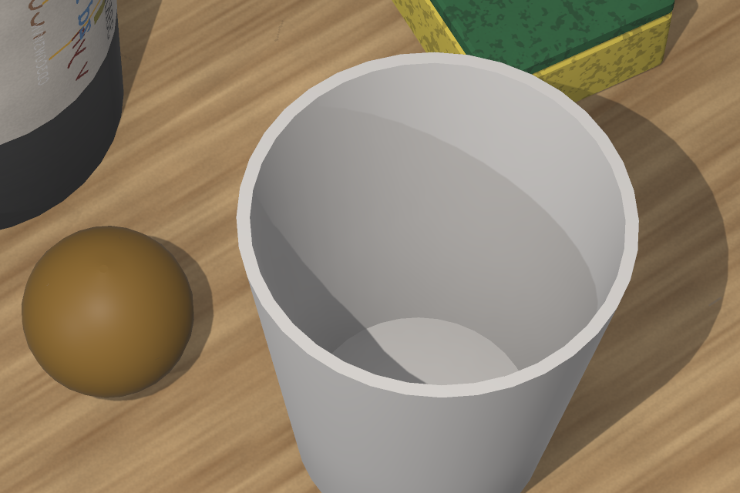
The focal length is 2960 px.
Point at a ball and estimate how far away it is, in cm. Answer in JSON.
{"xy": [107, 311], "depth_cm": 71.6}
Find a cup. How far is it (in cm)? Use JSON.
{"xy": [433, 269], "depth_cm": 74.3}
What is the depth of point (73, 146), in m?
0.763
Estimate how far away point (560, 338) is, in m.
0.719
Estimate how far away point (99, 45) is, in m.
0.744
